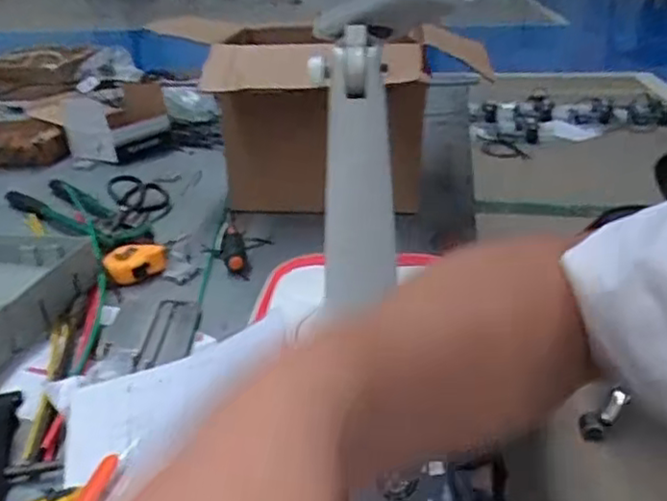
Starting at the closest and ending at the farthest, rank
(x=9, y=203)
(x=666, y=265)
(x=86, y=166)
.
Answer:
(x=666, y=265) → (x=9, y=203) → (x=86, y=166)

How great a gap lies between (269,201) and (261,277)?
0.323m

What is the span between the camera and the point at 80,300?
31.64 inches

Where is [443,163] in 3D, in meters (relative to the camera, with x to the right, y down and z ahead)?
(0.210, -0.165, 1.266)

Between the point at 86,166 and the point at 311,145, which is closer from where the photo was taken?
the point at 311,145

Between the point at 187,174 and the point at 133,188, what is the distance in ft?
0.610

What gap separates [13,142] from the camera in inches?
50.63

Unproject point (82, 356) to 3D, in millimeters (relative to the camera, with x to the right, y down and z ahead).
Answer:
(-281, 118, 739)

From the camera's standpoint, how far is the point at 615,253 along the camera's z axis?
0.306 m

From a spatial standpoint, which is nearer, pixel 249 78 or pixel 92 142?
pixel 249 78

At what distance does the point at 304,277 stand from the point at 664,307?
0.521m

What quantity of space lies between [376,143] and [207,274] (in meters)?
0.380

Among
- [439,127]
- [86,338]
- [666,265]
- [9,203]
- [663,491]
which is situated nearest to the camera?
[666,265]

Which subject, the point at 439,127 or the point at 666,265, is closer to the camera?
the point at 666,265

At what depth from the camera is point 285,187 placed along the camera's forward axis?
1.133m

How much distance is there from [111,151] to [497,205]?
5.072ft

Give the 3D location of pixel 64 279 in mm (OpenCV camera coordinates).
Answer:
(-323, 35, 795)

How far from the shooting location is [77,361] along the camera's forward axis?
0.740 m

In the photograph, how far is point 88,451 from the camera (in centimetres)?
57.1

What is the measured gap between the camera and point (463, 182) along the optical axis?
4.304 ft

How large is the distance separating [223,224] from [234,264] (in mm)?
171

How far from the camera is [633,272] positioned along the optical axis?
0.285 meters

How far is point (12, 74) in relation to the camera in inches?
70.17
